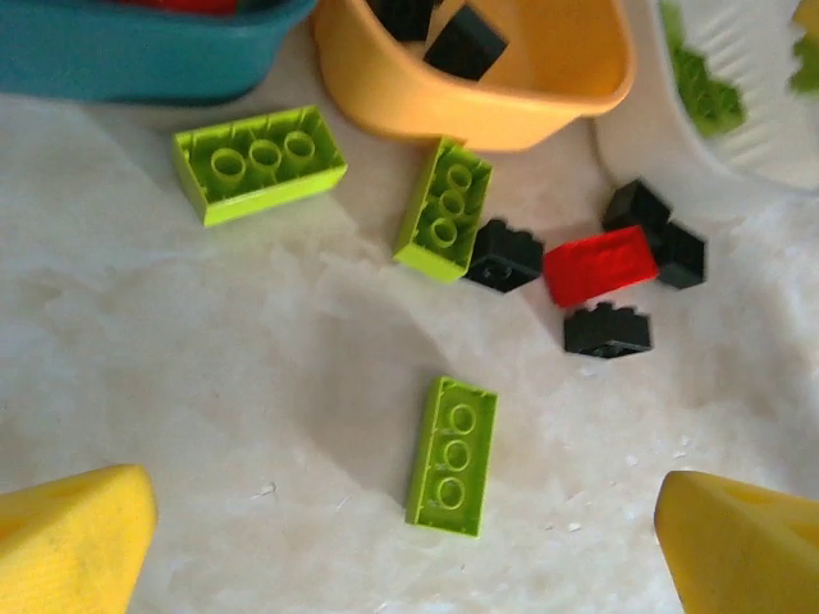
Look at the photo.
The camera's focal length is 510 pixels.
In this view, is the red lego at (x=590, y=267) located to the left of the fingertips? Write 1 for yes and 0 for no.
0
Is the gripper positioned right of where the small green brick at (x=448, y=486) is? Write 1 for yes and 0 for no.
0
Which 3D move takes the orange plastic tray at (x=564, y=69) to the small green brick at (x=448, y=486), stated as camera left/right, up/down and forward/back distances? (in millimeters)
left 75, then down 217, then back 75
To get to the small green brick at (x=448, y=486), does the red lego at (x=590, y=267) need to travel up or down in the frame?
down
